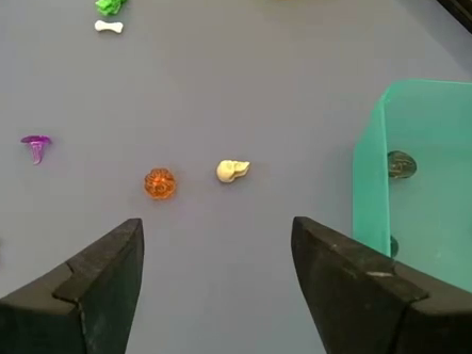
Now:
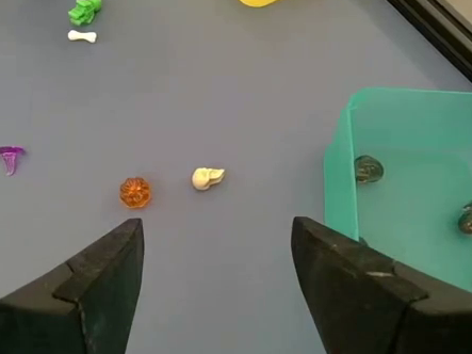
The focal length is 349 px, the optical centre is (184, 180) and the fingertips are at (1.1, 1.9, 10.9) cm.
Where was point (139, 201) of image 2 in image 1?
[164, 192]
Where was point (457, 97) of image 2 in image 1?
out of view
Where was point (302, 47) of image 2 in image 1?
[332, 38]
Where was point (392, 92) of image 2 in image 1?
[429, 84]
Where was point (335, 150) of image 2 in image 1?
[366, 145]
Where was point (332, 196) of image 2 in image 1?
[362, 193]
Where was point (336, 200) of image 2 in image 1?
[365, 198]
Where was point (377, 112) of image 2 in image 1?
[412, 105]
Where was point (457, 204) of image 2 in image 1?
out of view
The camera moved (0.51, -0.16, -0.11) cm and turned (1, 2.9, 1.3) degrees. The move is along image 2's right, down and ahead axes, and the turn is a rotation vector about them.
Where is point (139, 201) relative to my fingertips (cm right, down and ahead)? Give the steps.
In image 1: (164, 192)
Lens distortion: small
Corrected for the turn = (164, 192) rotated by (-1, -2.9, -1.3) degrees = (147, 199)
Shift in x = 147 - 139 = 8 px, too small to triangulate
Depth by eye ~ 25.7 cm
Right of the camera = (x - centre x) * depth / focal length = (139 - 184) * 25.7 / 349 = -3.3 cm
Down from the camera = (y - centre y) * depth / focal length = (201 - 180) * 25.7 / 349 = 1.5 cm
From the fingertips = (right, down, depth) - fingertips = (-3.3, 1.5, 25.7) - (1.1, 1.9, 10.9) = (-4.4, -0.4, 14.8) cm
Between the fingers? no
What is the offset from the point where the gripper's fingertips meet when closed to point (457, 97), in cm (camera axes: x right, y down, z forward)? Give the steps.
In image 1: out of view, so can't triangulate
Depth by eye ~ 21.0 cm
Right of the camera ~ 16.7 cm
Down from the camera ~ -5.1 cm
From the fingertips = (right, down, depth) - fingertips = (16.7, -5.1, 21.0) - (1.1, 1.9, 10.9) = (15.6, -7.0, 10.1) cm
Between the fingers? no
